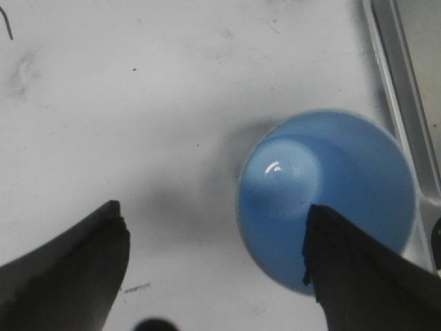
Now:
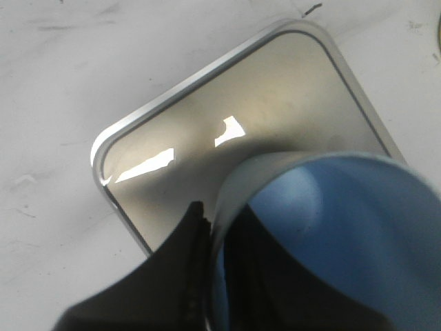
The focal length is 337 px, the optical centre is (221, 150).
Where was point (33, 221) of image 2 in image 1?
[277, 36]
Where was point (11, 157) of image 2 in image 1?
out of view
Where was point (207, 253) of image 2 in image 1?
on the gripper
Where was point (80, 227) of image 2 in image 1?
[313, 57]
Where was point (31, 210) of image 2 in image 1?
[278, 27]
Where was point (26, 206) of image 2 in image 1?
[276, 22]
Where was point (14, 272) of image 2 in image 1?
[244, 76]
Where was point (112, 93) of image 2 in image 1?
out of view
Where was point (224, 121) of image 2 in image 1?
out of view
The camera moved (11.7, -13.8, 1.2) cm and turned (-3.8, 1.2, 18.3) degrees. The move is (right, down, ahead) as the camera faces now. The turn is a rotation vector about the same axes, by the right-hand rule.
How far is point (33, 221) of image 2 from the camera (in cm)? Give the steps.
Same point in image 1: (277, 36)
Lens distortion: small
Corrected for the turn = (277, 36) rotated by (3.8, -1.2, -18.3) degrees = (228, 0)
Parallax in y = 0 - 221 = -221 px
Pixels from centre = 0 - 150 = -150 px
Depth = (focal length * move down - pixels from centre * move ahead) / parallax = (337 * (-13.8) - (-150) * 1.2) / (-221) = (-4650.6 - (-180)) / (-221) = -4470.6 / (-221) = 20.2 cm
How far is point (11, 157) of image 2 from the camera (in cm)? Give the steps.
Same point in image 1: out of view, so can't triangulate
Depth: about 20.1 cm
